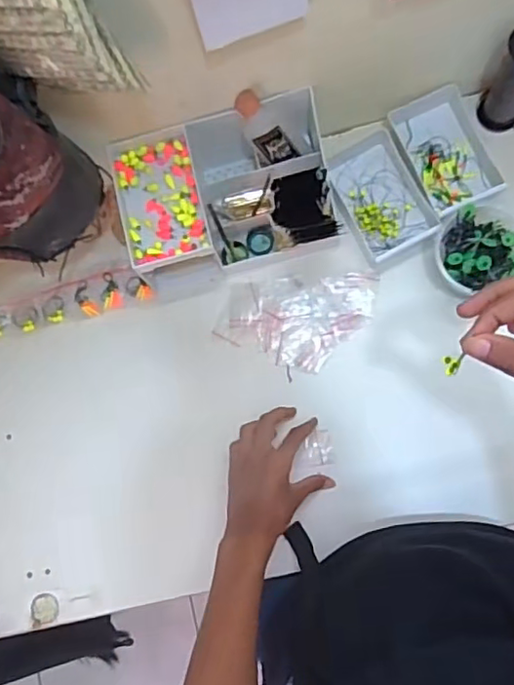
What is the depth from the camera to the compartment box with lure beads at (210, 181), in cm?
67.0
